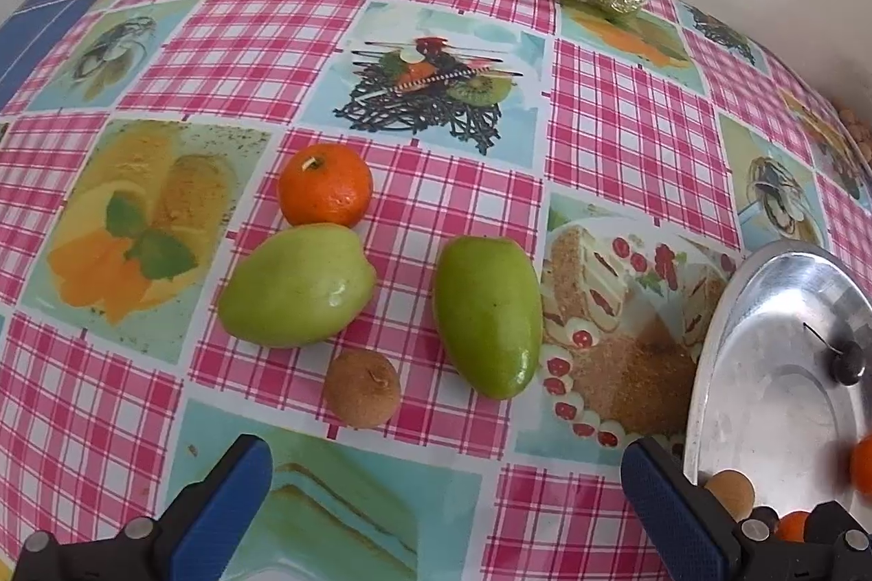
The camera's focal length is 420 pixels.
Operator: Sorting the tangerine located at (326, 183) and the kiwi located at (479, 89) by pixel row counted from the top, smallest first, which ends up first in the list: the kiwi located at (479, 89) or the tangerine located at (326, 183)?
Robot: the kiwi
Operator: Reading this photo right to left, which comes first, the green mango located at (487, 303) or the tangerine located at (326, 183)?
Robot: the green mango
Operator: To swap the places of the green mango located at (487, 303) and the tangerine located at (326, 183), which way in the image must the green mango located at (487, 303) move, left or right?
Robot: left
Operator: A laser rangefinder at the camera fires one pulse that strikes both the green mango located at (487, 303) and the kiwi located at (479, 89). Does the reflection off the green mango located at (487, 303) come back later?
Robot: no
Operator: Which fits the blank to make this true, farther from or closer to: 'the green mango located at (487, 303) is ___ the camera than the kiwi located at (479, 89)'?
Robot: closer to
